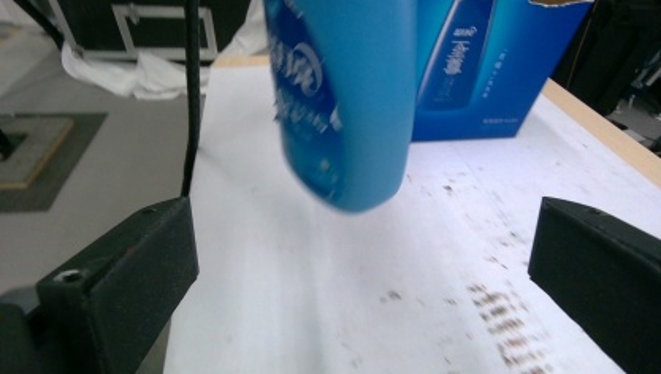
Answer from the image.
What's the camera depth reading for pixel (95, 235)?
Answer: Approx. 1072 mm
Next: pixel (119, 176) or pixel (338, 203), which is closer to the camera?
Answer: Pixel (338, 203)
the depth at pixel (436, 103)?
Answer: Approx. 380 mm
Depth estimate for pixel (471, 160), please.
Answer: Approx. 396 mm
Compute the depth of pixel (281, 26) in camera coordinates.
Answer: Approx. 112 mm
